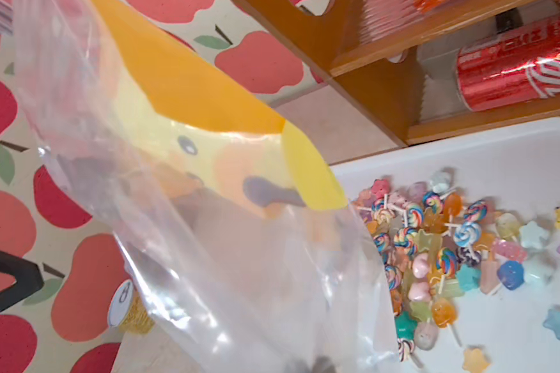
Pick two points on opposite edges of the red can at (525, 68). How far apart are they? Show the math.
True size ≈ 6.2 cm
Endpoints: (515, 29), (534, 99)
Apparent size = √((534 − 515)² + (99 − 29)²) = 73 px
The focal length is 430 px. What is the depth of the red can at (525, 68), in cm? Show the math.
Distance from the camera = focal length × true size ÷ apparent size = 430 × 6.2 ÷ 73 = 36.5 cm
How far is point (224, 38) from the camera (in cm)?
74.3
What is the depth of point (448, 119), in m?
0.48
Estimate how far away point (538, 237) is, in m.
0.36
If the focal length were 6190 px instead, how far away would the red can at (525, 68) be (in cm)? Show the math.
Distance from the camera = focal length × true size ÷ apparent size = 6190 × 6.2 ÷ 73 = 525.7 cm
